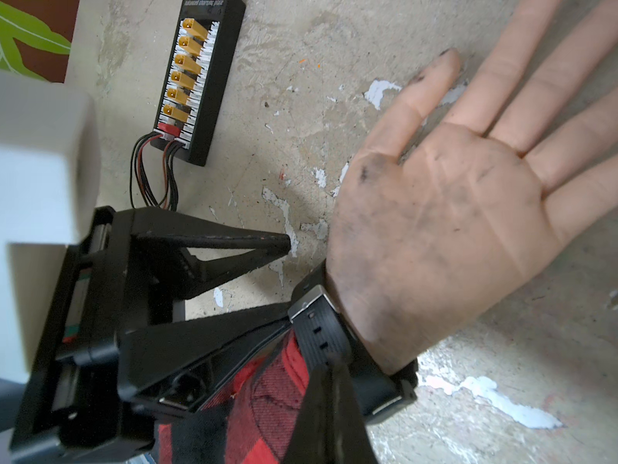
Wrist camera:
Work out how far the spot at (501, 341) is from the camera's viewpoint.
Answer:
The distance between the lens and the spot at (501, 341) is 0.129 m.
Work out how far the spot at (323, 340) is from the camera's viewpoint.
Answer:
The distance between the lens and the spot at (323, 340) is 0.116 m.
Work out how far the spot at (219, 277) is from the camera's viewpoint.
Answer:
The distance between the lens and the spot at (219, 277) is 0.172 m.
